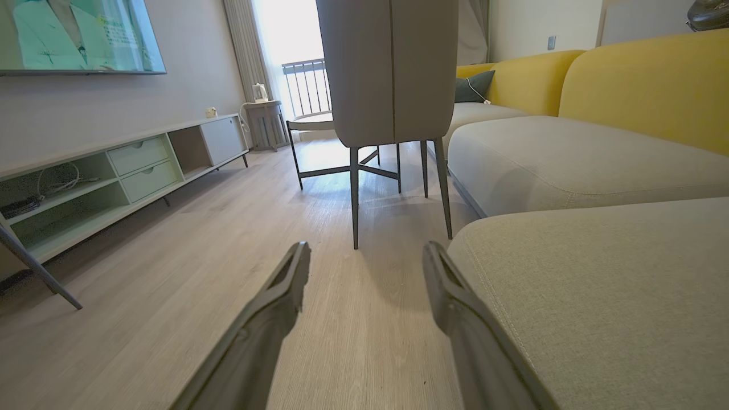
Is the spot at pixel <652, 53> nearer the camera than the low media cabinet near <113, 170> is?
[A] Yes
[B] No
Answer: A
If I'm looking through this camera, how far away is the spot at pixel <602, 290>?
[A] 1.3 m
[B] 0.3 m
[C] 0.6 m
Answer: B
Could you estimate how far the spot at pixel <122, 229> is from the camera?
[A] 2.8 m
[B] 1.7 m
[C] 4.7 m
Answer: B
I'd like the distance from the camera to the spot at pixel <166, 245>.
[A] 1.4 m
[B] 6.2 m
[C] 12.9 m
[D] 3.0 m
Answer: A
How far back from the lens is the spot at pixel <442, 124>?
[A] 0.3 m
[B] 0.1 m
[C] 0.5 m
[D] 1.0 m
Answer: D
